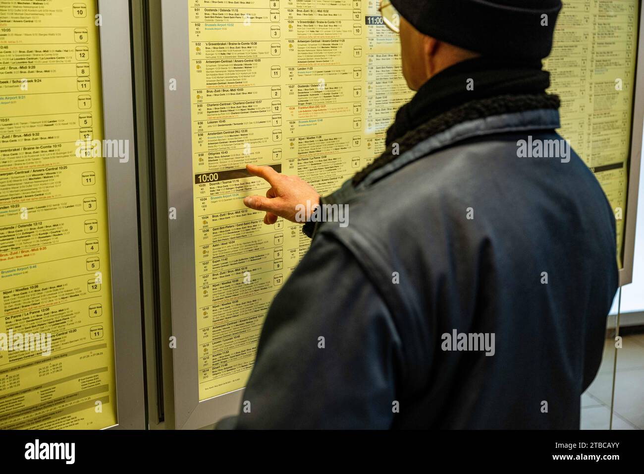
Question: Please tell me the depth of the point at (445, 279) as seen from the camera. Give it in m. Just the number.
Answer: 1.26

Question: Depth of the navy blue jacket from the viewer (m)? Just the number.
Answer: 1.26

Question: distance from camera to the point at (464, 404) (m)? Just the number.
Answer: 1.32

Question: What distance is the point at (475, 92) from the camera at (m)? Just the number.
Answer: 1.35

